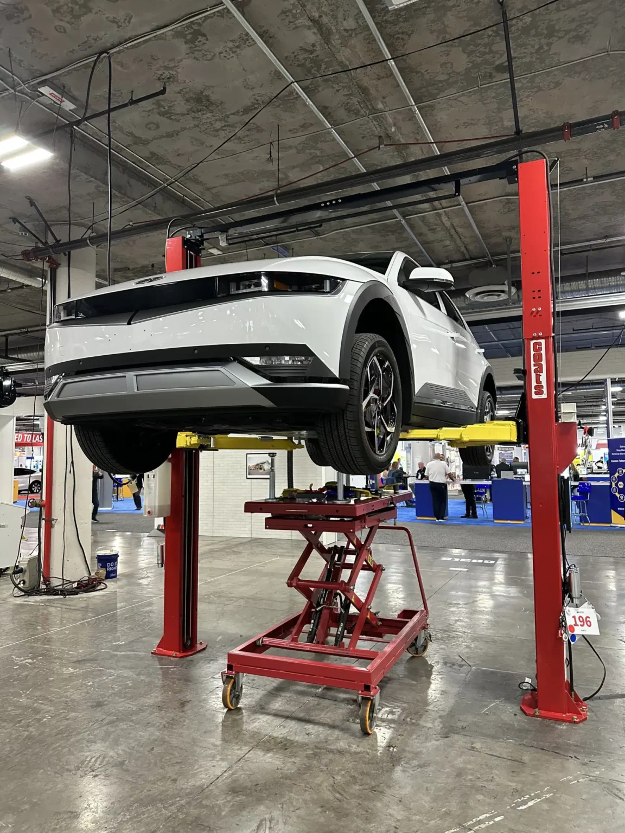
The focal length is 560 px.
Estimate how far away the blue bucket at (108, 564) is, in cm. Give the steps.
Edge pixels: (105, 550), (105, 580)
True size ≈ 37.3 cm
Size in the image = 580 − 550 = 30 px
Distance = focal length × true size ÷ size in the image = 560 × 37.3 ÷ 30 = 696.3 cm
